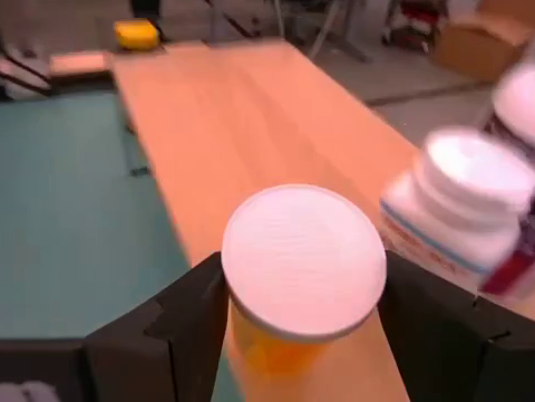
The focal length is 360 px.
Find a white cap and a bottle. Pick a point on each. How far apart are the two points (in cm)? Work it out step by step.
White cap: at (303, 258), depth ≈ 9.2 cm
Bottle: at (455, 204), depth ≈ 12.3 cm
Gap across the image ≈ 5.7 cm
Depth gap = 12.3 − 9.2 = 3.1 cm
Distance = √(gap across the image² + depth gap²) = √(5.7² + 3.1²) = 6.5 cm
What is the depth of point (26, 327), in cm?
29.7
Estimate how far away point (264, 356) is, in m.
0.112
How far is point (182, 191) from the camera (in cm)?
22.2
